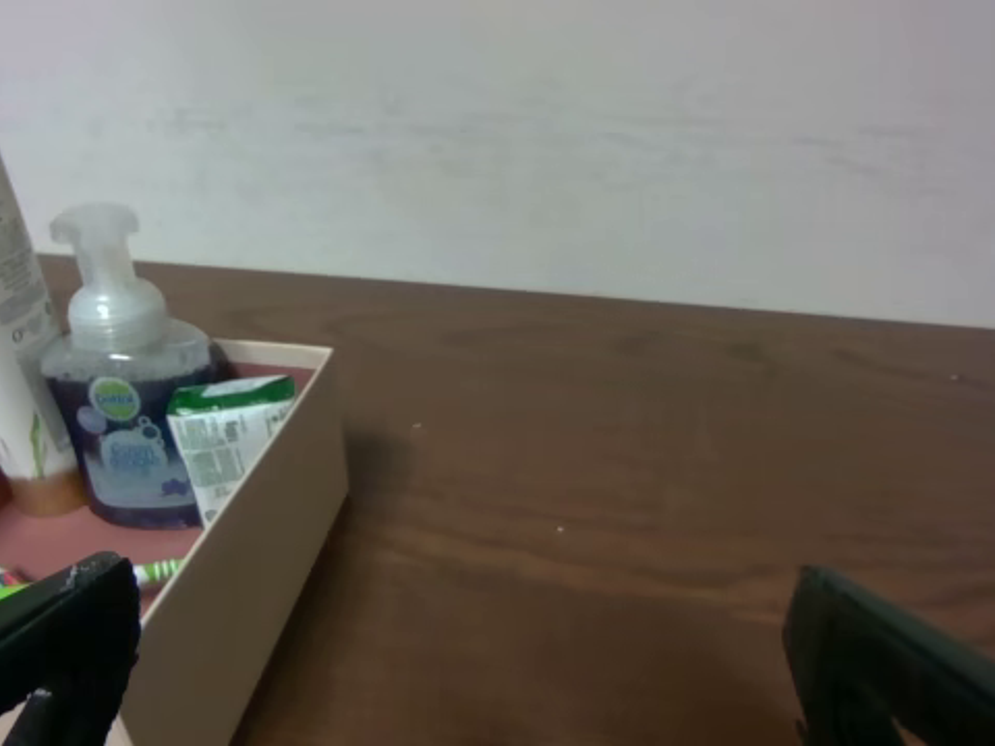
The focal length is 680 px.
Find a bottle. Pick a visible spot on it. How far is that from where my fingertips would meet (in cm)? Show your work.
Where the fingertips would meet: at (452, 616), depth ≈ 9.5 cm
Bottle: at (131, 353), depth ≈ 30.3 cm
Ahead = object depth - fingertip depth = 30.3 - 9.5 = 20.8 cm
Right of the fingertips ≈ -14.6 cm
Down from the fingertips ≈ -4.2 cm
Total distance = √(ahead² + right² + down²) = √(20.8² + (-14.6)² + (-4.2)²) = 25.8 cm
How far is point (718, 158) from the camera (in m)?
0.523
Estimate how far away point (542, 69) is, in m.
0.522
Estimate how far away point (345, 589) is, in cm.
31.8
